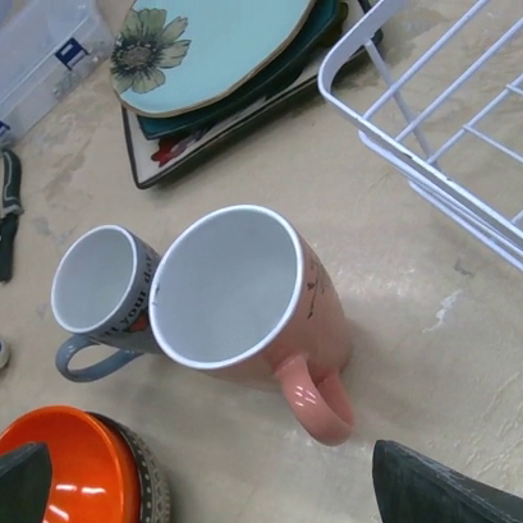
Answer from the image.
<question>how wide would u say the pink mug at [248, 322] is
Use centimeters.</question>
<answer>Around 6.5cm.</answer>
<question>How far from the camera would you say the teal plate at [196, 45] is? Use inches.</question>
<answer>Around 17.7in.</answer>
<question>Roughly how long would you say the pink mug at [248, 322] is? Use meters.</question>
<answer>Around 0.111m.</answer>
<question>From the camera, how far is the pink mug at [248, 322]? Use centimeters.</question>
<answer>Around 30.9cm.</answer>
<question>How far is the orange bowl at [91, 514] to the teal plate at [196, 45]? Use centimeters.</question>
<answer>Around 36.3cm.</answer>
